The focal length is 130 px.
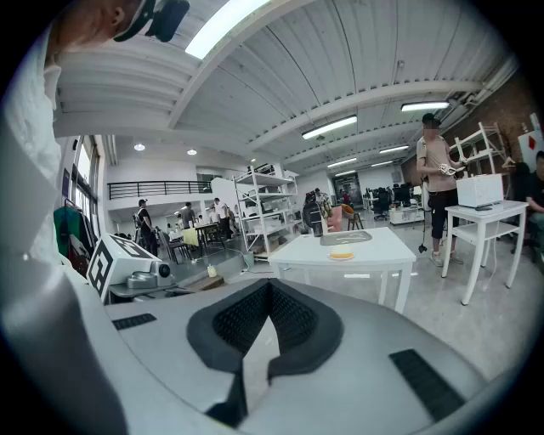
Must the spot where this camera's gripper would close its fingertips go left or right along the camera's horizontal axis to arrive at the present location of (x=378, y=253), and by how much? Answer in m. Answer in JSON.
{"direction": "right", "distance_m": 0.555}

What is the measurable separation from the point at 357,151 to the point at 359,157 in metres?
0.299

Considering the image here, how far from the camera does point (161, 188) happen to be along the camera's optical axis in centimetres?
578.9

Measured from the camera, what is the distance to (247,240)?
9.546 feet

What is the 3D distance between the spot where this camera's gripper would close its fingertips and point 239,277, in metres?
2.410

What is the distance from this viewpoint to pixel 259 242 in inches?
114.14

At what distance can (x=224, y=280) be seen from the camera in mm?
2074

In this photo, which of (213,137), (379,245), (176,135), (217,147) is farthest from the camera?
(217,147)

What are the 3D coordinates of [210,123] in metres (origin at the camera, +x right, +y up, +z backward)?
(-1.237, 1.876, -2.142)

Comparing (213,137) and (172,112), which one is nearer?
(172,112)

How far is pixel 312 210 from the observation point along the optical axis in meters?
1.088

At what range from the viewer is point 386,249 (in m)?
0.539

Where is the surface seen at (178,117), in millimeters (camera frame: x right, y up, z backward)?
(-1424, 1516, -1437)

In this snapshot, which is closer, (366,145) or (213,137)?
(213,137)

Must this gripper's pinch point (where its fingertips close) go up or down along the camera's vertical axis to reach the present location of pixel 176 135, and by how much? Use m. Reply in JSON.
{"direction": "up", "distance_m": 1.636}

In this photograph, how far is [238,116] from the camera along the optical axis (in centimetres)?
217.5

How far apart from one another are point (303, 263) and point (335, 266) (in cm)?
17.4

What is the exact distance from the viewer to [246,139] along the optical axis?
2.983 m

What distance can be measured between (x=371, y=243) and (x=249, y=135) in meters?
3.266

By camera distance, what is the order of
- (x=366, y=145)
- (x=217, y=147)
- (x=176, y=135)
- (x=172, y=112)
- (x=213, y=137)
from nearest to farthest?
(x=172, y=112) < (x=176, y=135) < (x=213, y=137) < (x=217, y=147) < (x=366, y=145)

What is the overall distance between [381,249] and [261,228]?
7.309 ft

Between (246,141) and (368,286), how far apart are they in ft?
12.487

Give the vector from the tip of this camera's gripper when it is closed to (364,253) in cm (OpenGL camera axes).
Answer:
(49.8, -14.8, -47.3)

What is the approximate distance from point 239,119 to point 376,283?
358.6 cm

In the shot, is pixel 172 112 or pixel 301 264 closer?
pixel 301 264

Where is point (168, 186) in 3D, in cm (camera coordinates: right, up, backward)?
(-596.1, 170.3, -622.9)

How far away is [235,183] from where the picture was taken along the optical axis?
277.2cm
